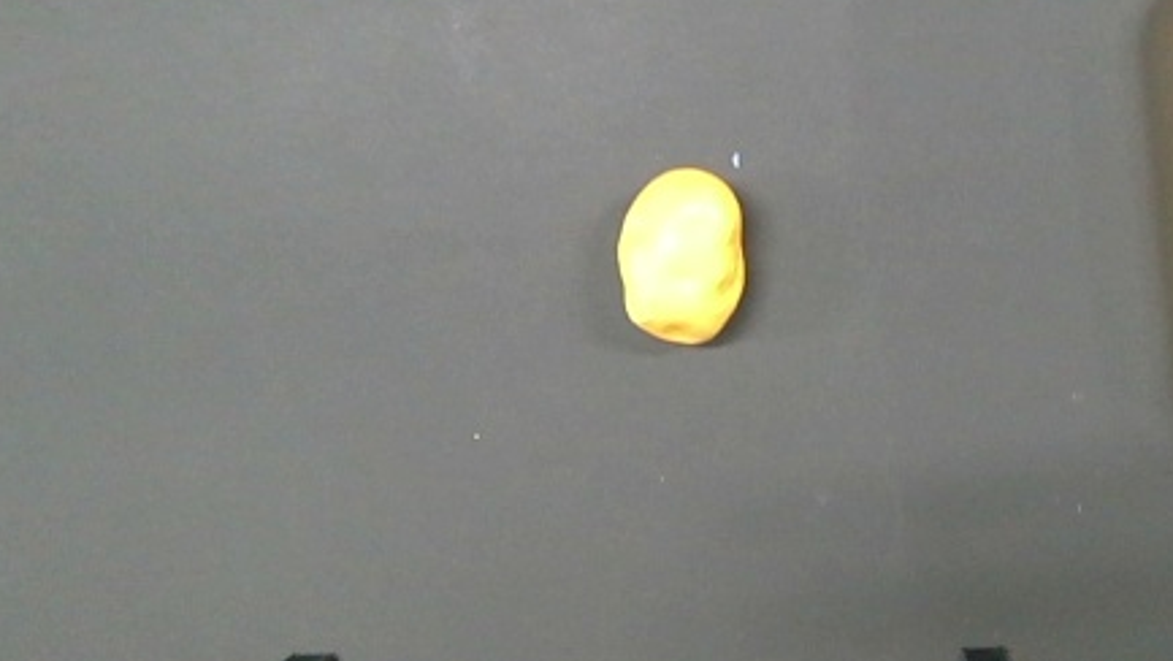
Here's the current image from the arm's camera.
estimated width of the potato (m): 0.069
